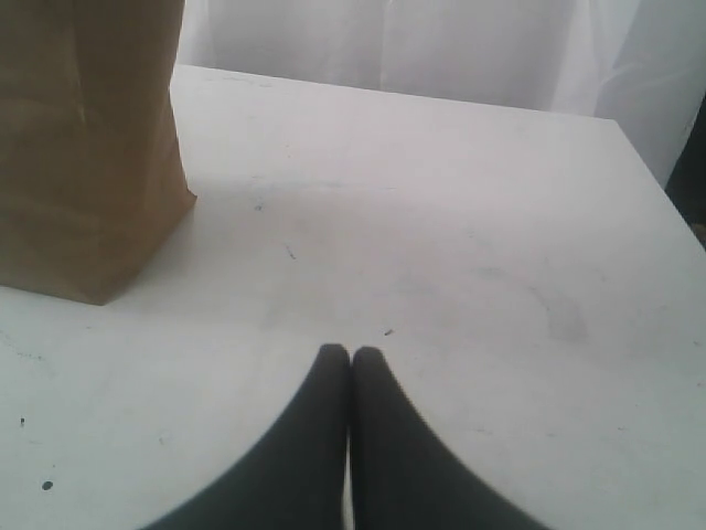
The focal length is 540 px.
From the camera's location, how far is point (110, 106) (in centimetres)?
28.7

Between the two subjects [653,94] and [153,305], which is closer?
[153,305]

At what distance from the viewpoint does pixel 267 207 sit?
1.489 ft

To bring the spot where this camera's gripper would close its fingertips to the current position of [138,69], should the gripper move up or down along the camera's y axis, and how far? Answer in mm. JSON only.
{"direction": "up", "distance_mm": 122}

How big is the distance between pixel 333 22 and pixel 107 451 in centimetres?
58.6

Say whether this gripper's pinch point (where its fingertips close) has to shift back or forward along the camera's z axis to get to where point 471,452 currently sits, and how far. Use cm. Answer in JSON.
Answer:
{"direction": "forward", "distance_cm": 15.8}

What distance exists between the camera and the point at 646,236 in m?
0.454

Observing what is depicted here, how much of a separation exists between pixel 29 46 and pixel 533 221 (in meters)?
0.375

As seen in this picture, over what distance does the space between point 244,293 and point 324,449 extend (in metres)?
0.297

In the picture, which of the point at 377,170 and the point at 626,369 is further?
the point at 377,170

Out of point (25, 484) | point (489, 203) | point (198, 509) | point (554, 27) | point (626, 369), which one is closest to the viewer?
point (198, 509)

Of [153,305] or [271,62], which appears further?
[271,62]

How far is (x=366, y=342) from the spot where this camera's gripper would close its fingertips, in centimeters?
21.8

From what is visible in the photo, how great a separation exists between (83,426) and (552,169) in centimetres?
45.8

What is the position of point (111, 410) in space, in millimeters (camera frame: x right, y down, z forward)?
(-125, 88, 286)

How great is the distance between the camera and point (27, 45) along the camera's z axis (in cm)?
24.9

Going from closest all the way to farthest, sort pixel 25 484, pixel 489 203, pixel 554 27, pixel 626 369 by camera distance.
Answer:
pixel 25 484, pixel 626 369, pixel 489 203, pixel 554 27

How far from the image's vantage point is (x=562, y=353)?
33.8 cm

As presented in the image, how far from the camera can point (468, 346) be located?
13.34 inches

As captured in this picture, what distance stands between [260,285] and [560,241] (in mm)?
242

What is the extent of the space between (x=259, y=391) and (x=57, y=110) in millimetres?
178

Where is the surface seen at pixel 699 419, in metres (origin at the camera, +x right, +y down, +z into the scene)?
(0.193, 0.099, 0.304)

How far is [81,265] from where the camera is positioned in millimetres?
330

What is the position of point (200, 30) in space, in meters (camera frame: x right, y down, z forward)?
(-0.205, -0.285, 0.742)

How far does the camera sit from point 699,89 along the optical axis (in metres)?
0.658

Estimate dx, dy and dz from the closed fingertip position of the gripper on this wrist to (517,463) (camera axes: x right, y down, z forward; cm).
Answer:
(8.4, 7.9, 15.5)

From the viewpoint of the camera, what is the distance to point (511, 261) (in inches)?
16.27
